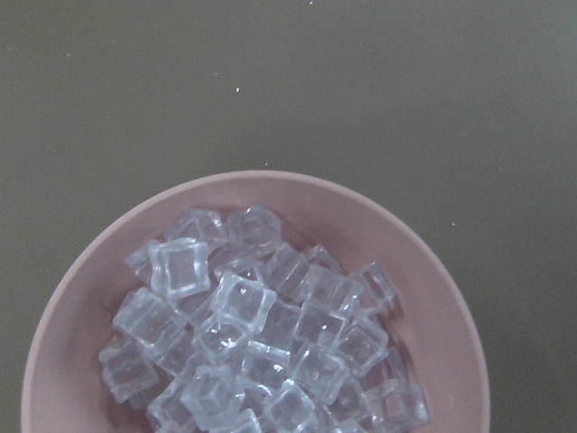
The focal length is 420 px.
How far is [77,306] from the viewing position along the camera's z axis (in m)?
0.181

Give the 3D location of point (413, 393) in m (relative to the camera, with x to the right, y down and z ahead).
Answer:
(0.065, 0.091, 0.218)

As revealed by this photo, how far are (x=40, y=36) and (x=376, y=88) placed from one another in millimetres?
240

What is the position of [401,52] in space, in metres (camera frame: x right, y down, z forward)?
(0.083, -0.123, 0.311)

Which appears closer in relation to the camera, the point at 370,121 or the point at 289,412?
the point at 289,412

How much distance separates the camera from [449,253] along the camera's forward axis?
288 millimetres

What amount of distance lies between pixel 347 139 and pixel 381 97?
41mm

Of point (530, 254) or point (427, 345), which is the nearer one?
point (427, 345)

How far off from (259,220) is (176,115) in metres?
0.120

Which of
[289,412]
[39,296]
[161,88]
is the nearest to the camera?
[289,412]

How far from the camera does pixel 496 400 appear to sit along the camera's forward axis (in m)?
0.274

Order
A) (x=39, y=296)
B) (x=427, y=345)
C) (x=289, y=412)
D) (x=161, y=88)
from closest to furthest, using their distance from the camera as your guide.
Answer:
(x=289, y=412)
(x=427, y=345)
(x=39, y=296)
(x=161, y=88)

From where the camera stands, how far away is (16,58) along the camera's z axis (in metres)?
0.287

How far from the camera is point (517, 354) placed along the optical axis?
28.1 cm

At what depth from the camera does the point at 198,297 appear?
204 mm

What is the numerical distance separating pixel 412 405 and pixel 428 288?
61mm

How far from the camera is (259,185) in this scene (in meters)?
0.217

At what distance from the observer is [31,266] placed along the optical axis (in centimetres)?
26.5

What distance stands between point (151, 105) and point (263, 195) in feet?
0.411

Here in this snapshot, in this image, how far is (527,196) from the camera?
300 millimetres

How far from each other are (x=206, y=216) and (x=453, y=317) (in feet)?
0.442

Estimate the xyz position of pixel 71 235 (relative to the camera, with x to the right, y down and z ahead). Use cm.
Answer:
(-14.0, 1.1, 27.0)

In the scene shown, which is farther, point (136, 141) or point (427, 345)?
point (136, 141)
